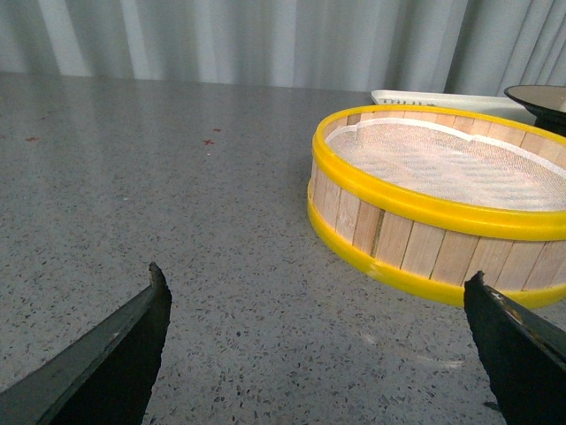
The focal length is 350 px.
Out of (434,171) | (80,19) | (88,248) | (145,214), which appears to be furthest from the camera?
(80,19)

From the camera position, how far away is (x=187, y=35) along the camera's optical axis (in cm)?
69.8

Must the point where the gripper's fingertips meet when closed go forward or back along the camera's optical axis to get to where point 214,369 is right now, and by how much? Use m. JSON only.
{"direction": "forward", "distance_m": 0.071}

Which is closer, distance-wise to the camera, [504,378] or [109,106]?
[504,378]

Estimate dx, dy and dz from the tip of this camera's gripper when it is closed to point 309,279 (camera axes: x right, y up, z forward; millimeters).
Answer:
(9, -19, 130)

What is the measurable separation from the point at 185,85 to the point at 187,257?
0.566 m

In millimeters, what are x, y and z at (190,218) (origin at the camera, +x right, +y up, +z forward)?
(-75, 0, 288)

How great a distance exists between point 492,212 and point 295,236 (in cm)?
13.4

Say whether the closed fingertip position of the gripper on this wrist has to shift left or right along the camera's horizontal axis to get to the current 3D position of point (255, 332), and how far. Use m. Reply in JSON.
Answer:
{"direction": "left", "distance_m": 0.024}

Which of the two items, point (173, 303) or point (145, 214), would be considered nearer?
point (173, 303)

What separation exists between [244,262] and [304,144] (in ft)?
0.796

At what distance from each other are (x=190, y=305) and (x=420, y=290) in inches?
5.55

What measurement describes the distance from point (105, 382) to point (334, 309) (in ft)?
0.518

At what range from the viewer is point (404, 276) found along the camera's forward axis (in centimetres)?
22.0

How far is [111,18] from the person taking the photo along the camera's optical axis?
682 mm

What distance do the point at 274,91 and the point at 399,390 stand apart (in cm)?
62.6

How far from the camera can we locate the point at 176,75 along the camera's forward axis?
2.429ft

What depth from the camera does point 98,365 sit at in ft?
0.219

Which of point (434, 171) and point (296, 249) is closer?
point (296, 249)

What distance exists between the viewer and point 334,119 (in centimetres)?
32.3

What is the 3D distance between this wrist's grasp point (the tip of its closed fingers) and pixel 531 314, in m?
0.053

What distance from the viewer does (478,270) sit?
0.203 m

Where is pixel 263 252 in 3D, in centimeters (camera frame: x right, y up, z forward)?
(-1.4, -2.5, 25.3)

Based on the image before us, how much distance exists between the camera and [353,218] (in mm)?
232

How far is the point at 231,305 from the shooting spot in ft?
0.684

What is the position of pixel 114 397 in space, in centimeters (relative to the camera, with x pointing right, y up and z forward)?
(-3.5, -3.7, 7.3)

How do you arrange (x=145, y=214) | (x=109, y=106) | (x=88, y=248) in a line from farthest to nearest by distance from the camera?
(x=109, y=106) > (x=145, y=214) > (x=88, y=248)
